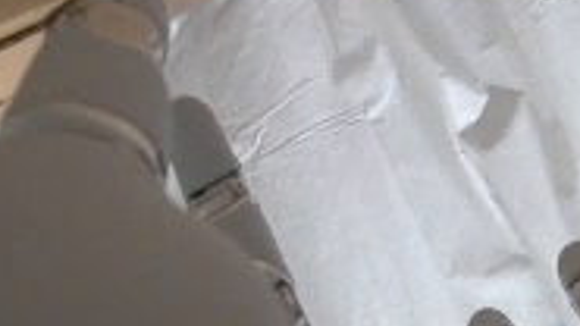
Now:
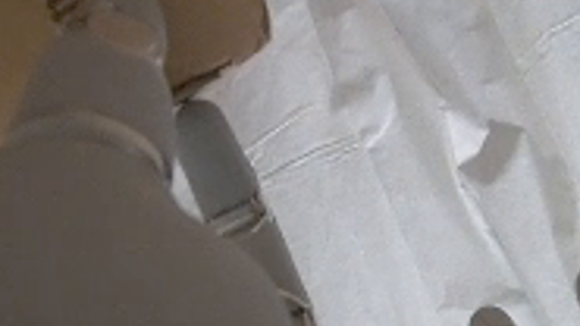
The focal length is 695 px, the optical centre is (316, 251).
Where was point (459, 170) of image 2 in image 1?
[459, 137]
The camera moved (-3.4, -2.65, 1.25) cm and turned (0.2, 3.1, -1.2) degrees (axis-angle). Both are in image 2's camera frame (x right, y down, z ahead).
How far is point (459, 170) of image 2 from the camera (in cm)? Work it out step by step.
Match in image 1: (459, 137)
Lens distortion: small, but non-square pixels can throw off triangulation
Depth ≈ 71.3 cm
